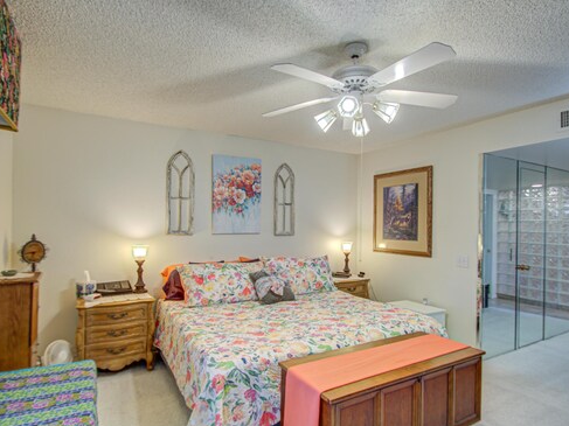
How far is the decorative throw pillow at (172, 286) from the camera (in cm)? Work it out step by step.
Edges: (173, 269), (181, 300)
Actual span: about 33.4 cm
Span in the image = sqrt((181 - 173)^2 + (300 - 269)^2) = 32 px
Focal length: about 330 px
Distance = focal length * actual span / span in the image = 330 * 33.4 / 32 = 344.4 cm
